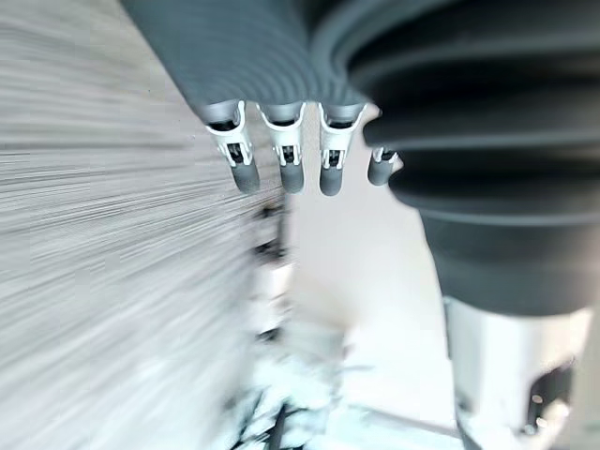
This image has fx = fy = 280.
Q: In three-dimensional space, how far apart are pixel (253, 52) and pixel (205, 69) in mm?
A: 17mm
Q: Is pixel (520, 319) nearer the camera than pixel (417, 74), or is it the reverse?
A: Pixel (417, 74)
Q: How far from the camera would you say pixel (568, 228) is in mm?
A: 85mm
Q: If I'm looking through this camera, how far away is pixel (277, 85) in mm?
A: 84mm
Q: What distance is pixel (205, 69) from the camera at in mm?
A: 81mm
Q: More than 100mm between the camera and pixel (239, 82)?
A: No
Q: How much distance lies between pixel (520, 319) and pixel (417, 74), point to point in mm?
A: 103mm
Q: Determine whether pixel (253, 52) is positioned at a distance of less than 40mm from the camera.
A: No
